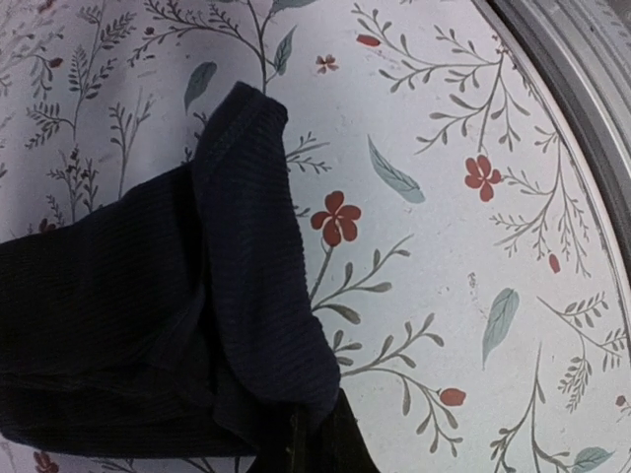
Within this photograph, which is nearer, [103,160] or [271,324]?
[271,324]

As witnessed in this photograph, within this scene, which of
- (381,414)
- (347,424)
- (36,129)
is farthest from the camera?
(36,129)

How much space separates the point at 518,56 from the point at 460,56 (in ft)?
0.128

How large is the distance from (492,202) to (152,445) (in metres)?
0.151

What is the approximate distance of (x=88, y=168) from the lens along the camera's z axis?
0.393ft

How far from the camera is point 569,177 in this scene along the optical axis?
0.126 m

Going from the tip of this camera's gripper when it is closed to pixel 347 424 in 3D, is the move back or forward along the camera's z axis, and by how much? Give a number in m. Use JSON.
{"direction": "back", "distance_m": 0.022}

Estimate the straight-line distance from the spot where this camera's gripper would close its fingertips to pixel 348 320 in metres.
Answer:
0.030

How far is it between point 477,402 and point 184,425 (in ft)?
0.335

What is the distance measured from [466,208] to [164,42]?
0.156 metres

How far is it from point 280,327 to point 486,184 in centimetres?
9.9

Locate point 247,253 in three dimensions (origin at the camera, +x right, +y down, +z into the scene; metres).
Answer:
(-0.016, 0.005, 0.082)

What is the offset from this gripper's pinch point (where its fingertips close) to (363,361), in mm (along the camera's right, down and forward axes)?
(17, -8, 14)

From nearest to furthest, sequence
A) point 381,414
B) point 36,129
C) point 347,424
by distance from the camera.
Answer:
point 347,424 < point 381,414 < point 36,129

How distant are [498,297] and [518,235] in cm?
2.7

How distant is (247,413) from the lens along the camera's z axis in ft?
0.266

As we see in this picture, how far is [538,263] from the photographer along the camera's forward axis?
11.7 cm

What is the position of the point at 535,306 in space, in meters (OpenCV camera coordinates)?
(0.090, 0.030, 0.113)

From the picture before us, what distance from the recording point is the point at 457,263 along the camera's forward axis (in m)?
0.116

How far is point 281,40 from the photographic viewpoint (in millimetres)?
135

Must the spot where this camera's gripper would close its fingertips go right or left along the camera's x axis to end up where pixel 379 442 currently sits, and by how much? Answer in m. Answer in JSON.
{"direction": "right", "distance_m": 0.023}

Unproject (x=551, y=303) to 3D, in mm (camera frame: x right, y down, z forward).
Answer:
(99, 30, 113)

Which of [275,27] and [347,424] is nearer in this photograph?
[347,424]

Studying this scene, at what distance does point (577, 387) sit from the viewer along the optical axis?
0.105 meters

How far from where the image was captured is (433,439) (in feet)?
0.333

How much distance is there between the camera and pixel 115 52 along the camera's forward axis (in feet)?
0.439

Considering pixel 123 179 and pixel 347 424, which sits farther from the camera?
pixel 123 179
